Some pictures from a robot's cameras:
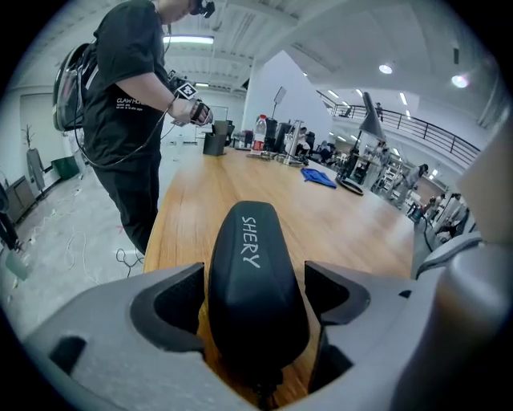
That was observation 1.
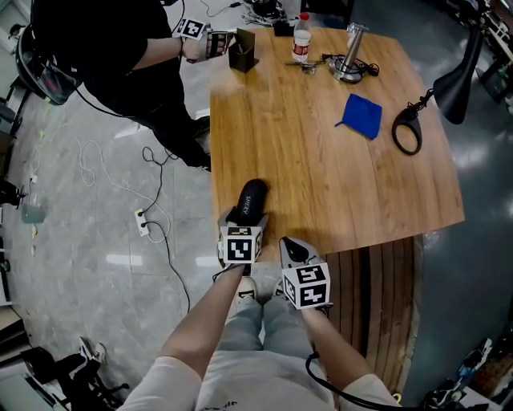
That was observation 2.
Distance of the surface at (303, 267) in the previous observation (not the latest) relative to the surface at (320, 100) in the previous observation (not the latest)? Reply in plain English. From the surface at (320, 100) in the previous observation (not the latest) to the surface at (303, 267) in the previous observation (not the latest) it is 5659 millimeters.
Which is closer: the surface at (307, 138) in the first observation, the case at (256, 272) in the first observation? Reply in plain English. Comparing the surface at (307, 138) in the first observation and the case at (256, 272) in the first observation, the smaller distance from the camera belongs to the case at (256, 272) in the first observation.
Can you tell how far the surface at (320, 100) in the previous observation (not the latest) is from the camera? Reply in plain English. From where the picture was taken, the surface at (320, 100) in the previous observation (not the latest) is about 3361 millimeters away.
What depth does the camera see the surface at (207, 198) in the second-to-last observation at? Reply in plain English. Measured from the camera, the surface at (207, 198) in the second-to-last observation is 225 millimeters away.
